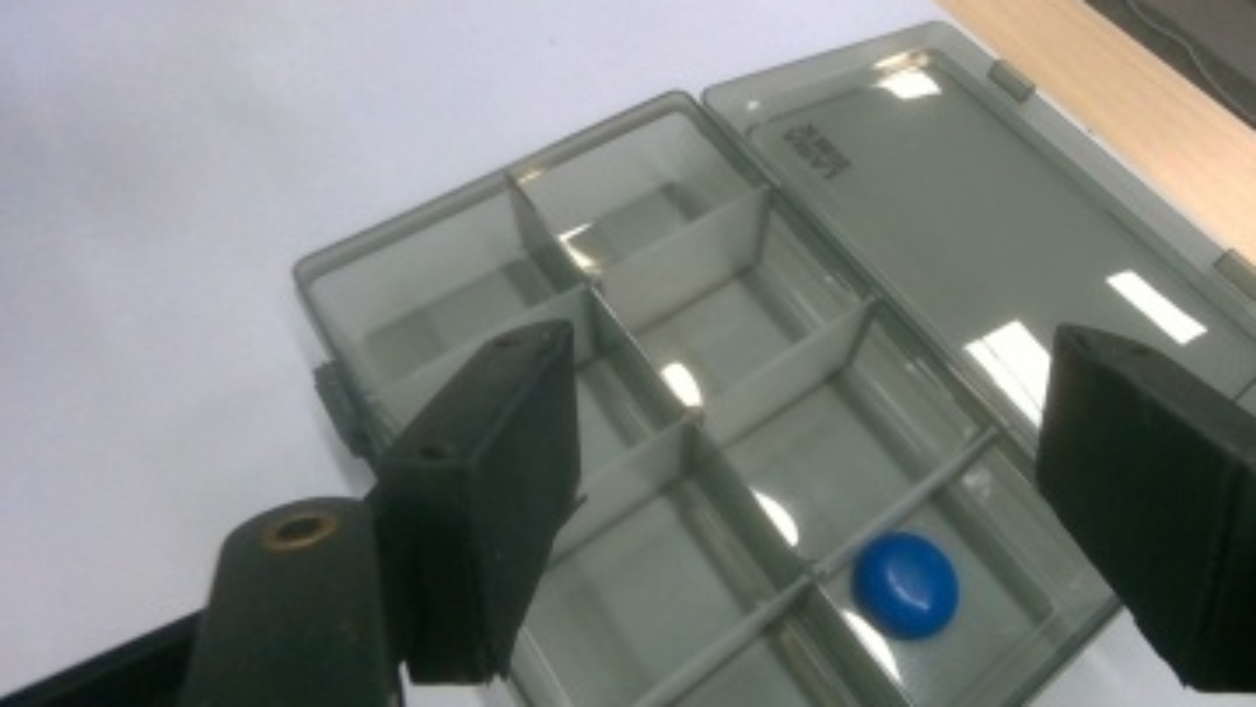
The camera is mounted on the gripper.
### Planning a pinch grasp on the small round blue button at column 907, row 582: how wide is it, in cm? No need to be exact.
3

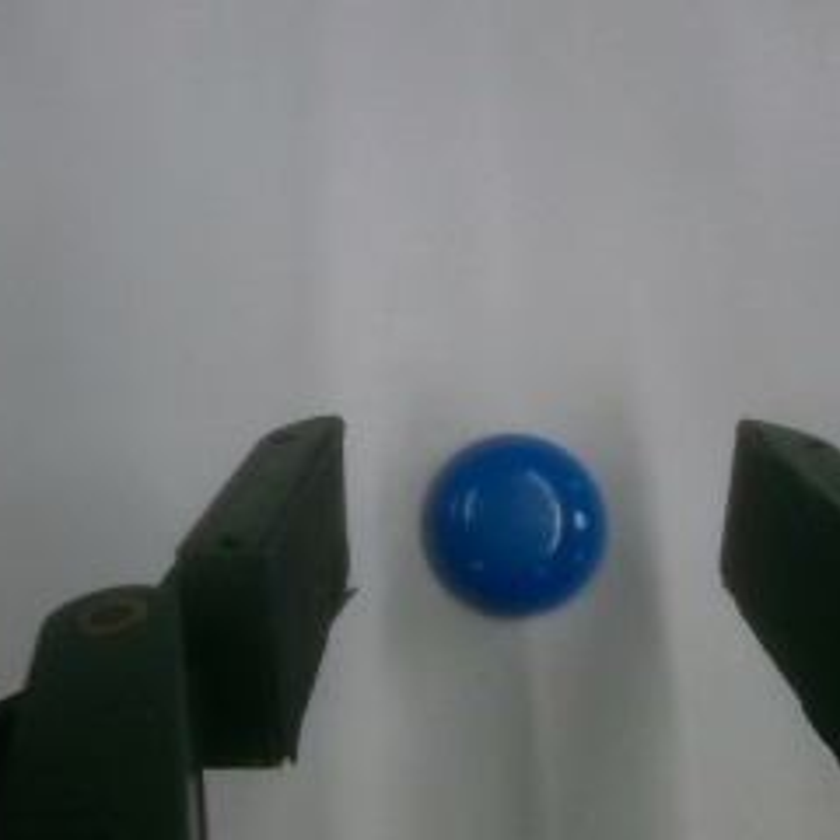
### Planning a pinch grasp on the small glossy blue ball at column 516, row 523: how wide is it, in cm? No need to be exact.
3

